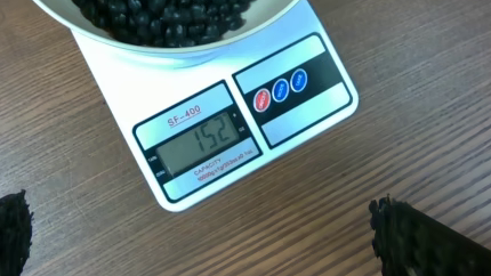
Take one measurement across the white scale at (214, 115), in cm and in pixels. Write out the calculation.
Actual span ≈ 15.2 cm
Edge pixels: (119, 127), (319, 23)
Span in pixels = √((319 - 119)² + (127 - 23)²) = 225 px
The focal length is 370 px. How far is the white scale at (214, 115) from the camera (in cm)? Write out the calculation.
Depth = focal length × actual span / span in pixels = 370 × 15.2 / 225 = 25.0 cm
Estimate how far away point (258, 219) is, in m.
0.252
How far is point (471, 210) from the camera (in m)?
0.263
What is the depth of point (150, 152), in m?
0.236
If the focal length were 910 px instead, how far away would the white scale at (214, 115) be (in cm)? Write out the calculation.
Depth = focal length × actual span / span in pixels = 910 × 15.2 / 225 = 61.5 cm
